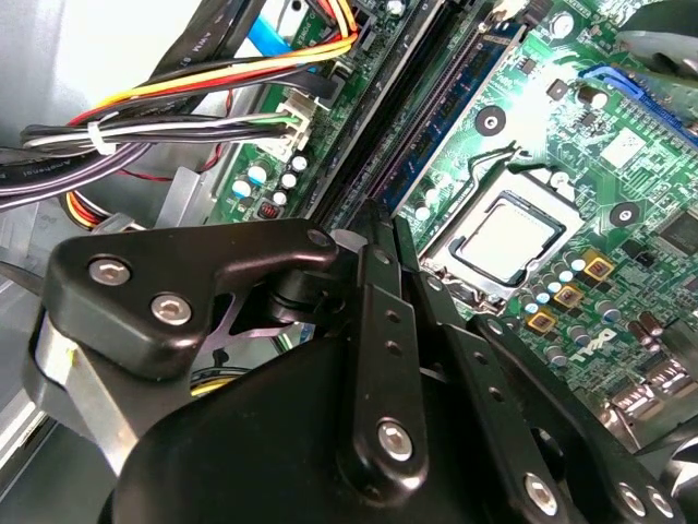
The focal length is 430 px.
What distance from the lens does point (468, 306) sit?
21.2 centimetres

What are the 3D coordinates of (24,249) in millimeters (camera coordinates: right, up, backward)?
(-121, 3, -160)

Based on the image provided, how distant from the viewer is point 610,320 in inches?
8.31

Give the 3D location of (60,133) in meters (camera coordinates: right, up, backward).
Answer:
(-0.081, 0.035, -0.120)

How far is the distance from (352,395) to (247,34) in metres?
0.10

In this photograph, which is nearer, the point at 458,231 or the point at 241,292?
the point at 241,292

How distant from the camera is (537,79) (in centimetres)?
16.0

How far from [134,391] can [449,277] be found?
15.8 centimetres

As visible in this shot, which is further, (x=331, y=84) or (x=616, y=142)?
(x=616, y=142)

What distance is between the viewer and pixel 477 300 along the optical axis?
8.27 inches

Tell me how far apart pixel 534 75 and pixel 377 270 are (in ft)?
0.34

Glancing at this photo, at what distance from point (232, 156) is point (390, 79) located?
0.08m

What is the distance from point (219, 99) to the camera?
17.7cm

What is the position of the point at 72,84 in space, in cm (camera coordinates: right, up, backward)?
(-12.0, 7.6, -18.6)

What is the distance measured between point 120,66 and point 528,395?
0.646 ft

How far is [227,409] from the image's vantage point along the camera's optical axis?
66mm

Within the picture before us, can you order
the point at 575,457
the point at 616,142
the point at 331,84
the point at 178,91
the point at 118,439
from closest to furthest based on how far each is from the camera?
the point at 118,439 < the point at 575,457 < the point at 178,91 < the point at 331,84 < the point at 616,142

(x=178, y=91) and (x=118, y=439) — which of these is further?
(x=178, y=91)

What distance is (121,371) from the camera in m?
0.07

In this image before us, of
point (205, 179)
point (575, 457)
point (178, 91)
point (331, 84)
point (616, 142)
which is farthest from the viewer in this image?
point (205, 179)

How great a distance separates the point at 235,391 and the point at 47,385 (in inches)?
1.58

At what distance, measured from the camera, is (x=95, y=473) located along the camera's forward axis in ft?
0.70

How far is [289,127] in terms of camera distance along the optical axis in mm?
153
